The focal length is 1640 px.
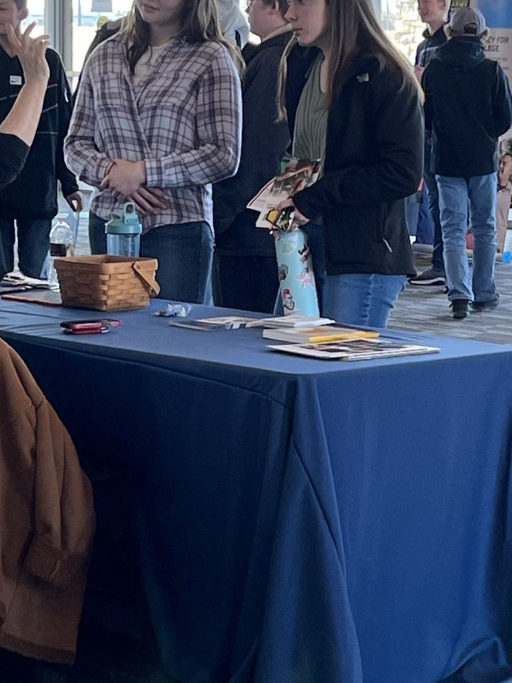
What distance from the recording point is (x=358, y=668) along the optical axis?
121 inches

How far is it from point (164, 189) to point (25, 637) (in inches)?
61.4

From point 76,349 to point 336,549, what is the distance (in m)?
0.79

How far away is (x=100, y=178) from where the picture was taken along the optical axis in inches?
176

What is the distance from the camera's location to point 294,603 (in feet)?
10.0

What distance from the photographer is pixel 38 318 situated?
3.84 meters

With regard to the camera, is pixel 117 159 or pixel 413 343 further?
pixel 117 159

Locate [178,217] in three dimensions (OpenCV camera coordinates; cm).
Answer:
(-21, -34, 450)

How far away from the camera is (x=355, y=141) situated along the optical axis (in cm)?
410

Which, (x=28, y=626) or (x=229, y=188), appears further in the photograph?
(x=229, y=188)

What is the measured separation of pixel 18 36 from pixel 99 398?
3.62 feet

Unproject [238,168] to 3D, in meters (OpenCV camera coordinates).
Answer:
(-0.05, -0.52, 4.89)

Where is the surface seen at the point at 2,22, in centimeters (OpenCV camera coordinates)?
(-98, -124, 634)

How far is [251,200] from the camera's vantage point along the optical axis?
14.6 ft

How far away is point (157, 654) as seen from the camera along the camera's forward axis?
3.58m

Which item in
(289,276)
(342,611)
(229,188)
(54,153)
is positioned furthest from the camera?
(54,153)

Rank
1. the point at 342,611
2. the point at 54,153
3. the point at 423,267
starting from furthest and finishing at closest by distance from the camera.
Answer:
the point at 423,267, the point at 54,153, the point at 342,611

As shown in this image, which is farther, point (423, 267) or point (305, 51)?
point (423, 267)

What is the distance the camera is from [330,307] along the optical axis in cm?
418

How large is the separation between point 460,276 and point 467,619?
5363 millimetres

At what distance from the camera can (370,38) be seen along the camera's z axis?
4069 mm

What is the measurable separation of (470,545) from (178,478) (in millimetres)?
633

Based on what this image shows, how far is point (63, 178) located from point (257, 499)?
11.3 ft
